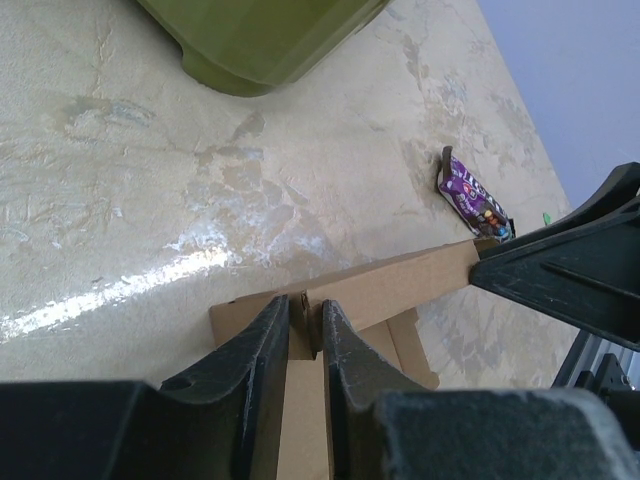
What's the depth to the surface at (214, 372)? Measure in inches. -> 3.1in.
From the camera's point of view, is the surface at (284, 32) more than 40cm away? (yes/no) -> No.
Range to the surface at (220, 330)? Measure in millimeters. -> 196mm.
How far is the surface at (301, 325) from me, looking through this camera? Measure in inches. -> 5.8in.
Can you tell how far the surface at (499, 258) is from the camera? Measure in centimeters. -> 20.7cm.
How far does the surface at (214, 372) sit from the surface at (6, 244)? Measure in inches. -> 5.4in.
